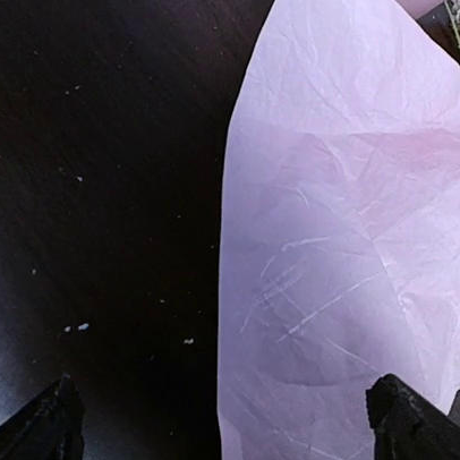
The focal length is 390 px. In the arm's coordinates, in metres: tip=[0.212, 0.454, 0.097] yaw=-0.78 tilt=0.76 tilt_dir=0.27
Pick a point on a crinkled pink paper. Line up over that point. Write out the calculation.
Crinkled pink paper: at (394, 222)
Spot straight below the gripper: (149, 354)
Error right in the image ≈ 0.102 m
Error up in the image ≈ 0.057 m
Image right, in the arm's axes = (cos(yaw), sin(yaw)) = (cos(-0.78), sin(-0.78)) = (0.711, -0.703)
Image up, in the arm's axes = (-sin(yaw), cos(yaw)) = (0.703, 0.711)
Move = error right * image right + error up * image up = 0.102 * (0.711, -0.703) + 0.057 * (0.703, 0.711) = (0.113, -0.031) m
New position = tip + move = (0.212, 0.454) + (0.113, -0.031) = (0.325, 0.423) m
Length of the move = sqrt(0.113^2 + (-0.031)^2) = 0.117 m
Lined up before the move (within 0.02 m)? 0.117 >= 0.02, so no
